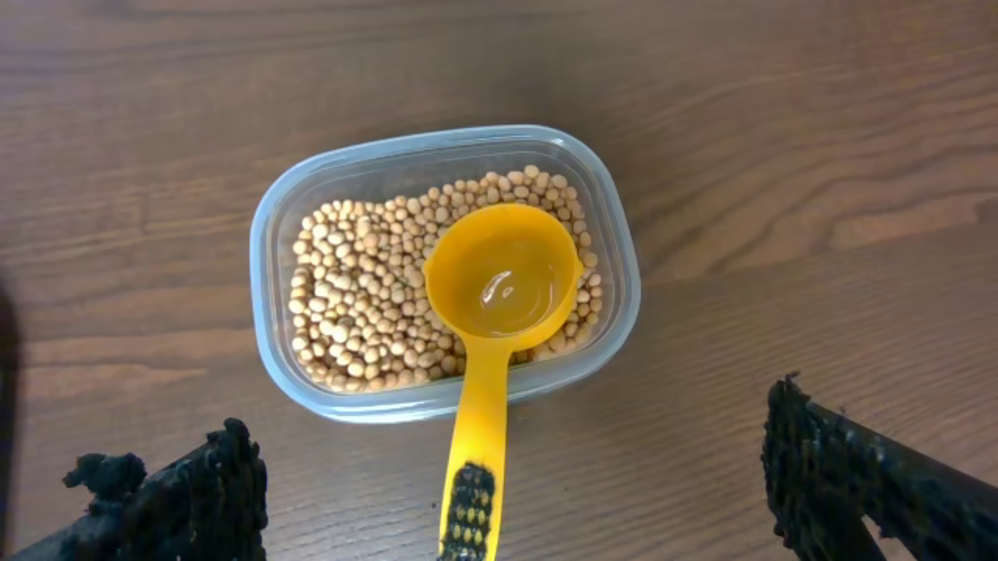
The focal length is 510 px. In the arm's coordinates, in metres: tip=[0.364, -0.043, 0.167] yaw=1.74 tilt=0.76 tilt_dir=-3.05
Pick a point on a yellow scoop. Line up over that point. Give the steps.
Yellow scoop: pixel (504, 267)
Going straight down, the gripper lands at: (475, 455)
Error right in the image ≈ 0.013 m
Error up in the image ≈ 0.083 m
Image right, in the arm's axes = (cos(yaw), sin(yaw)) = (cos(1.74), sin(1.74)) = (-0.168, 0.986)
Image up, in the arm's axes = (-sin(yaw), cos(yaw)) = (-0.986, -0.168)
Move = error right × image right + error up × image up = 0.013 × (-0.168, 0.986) + 0.083 × (-0.986, -0.168) = (-0.084, -0.001) m
Target = tip + move = (0.364, -0.043) + (-0.084, -0.001) = (0.280, -0.044) m
Length of the move = √((-0.084)² + (-0.001)²) = 0.084 m
Lined up already (within 0.02 m)? 0.084 ≥ 0.02, so no
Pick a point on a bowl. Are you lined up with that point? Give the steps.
Bowl: pixel (379, 170)
Going straight down, the gripper lands at: (475, 455)
Error right in the image ≈ -0.046 m
Error up in the image ≈ 0.123 m
Image right, in the arm's axes = (cos(yaw), sin(yaw)) = (cos(1.74), sin(1.74)) = (-0.168, 0.986)
Image up, in the arm's axes = (-sin(yaw), cos(yaw)) = (-0.986, -0.168)
Move = error right × image right + error up × image up = -0.046 × (-0.168, 0.986) + 0.123 × (-0.986, -0.168) = (-0.114, -0.066) m
Target = tip + move = (0.364, -0.043) + (-0.114, -0.066) = (0.250, -0.109) m
Length of the move = √((-0.114)² + (-0.066)²) = 0.132 m
Lined up (within 0.02 m)? 0.132 ≥ 0.02, so no
